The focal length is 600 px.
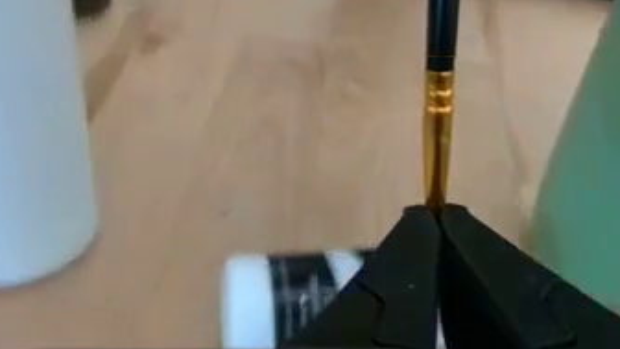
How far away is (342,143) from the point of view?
0.27 metres

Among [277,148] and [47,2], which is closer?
[47,2]

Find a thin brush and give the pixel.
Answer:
(438, 12)

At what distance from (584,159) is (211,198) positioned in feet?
0.45

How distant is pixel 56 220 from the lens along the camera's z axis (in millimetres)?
191

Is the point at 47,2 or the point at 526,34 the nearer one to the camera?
the point at 47,2

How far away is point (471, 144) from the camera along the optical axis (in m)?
0.28

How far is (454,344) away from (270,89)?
21.3 cm

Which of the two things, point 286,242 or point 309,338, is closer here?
point 309,338

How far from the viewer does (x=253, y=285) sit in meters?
0.18

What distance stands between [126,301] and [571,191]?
0.509ft

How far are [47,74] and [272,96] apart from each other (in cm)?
13.7

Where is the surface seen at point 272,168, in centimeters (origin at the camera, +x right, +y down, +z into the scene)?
(-1.5, -0.3, 25.2)

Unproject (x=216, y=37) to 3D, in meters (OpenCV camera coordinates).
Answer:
(-0.047, -0.071, 0.311)

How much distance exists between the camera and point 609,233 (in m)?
0.20

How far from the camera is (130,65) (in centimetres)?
28.6

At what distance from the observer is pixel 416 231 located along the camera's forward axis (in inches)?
3.61

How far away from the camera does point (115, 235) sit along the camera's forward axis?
0.22 m
